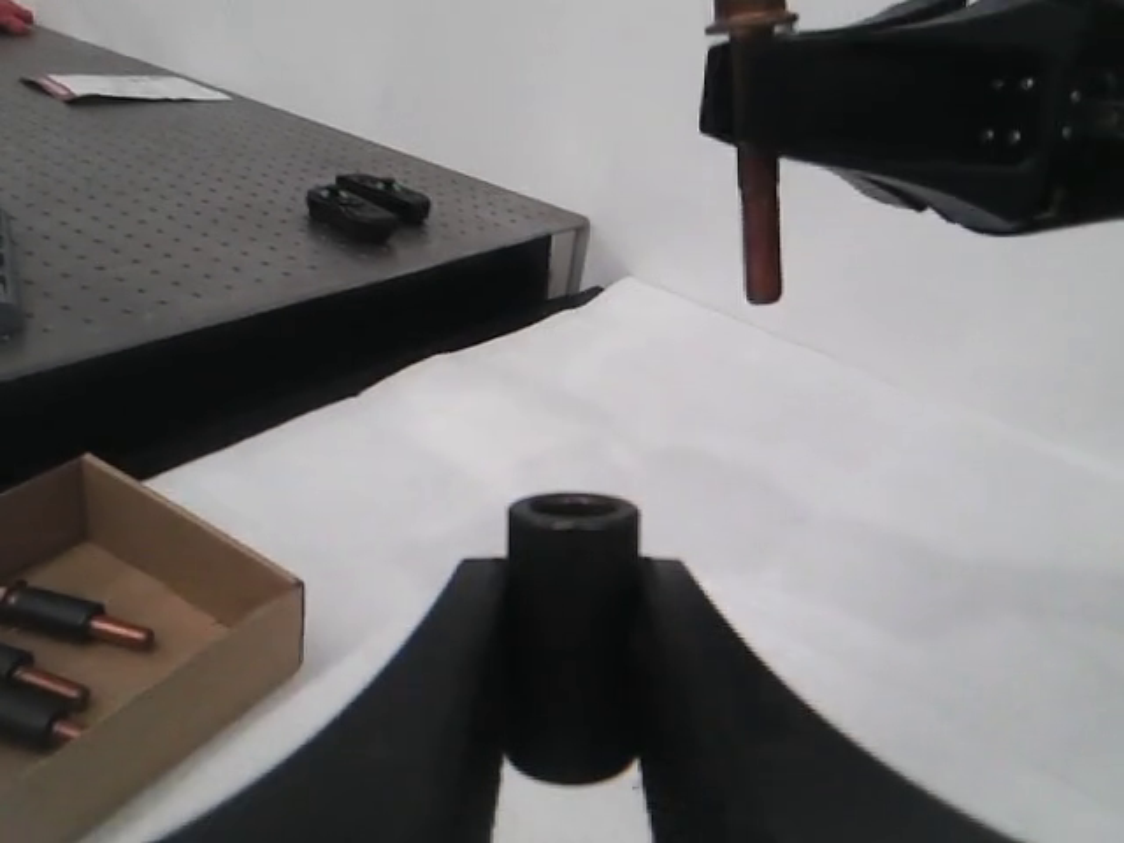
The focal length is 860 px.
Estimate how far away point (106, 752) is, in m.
0.295
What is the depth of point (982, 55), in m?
0.191
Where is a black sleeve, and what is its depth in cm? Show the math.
Pixel: (575, 648)
Edges: (564, 784), (574, 494)
Size in pixels = √((574 − 564)² + (784 − 494)²) = 290 px
Actual size ≈ 3.6 cm
Depth = focal length × actual size ÷ size in pixels = 860 × 3.6 ÷ 290 = 10.7 cm
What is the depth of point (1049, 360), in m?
0.678
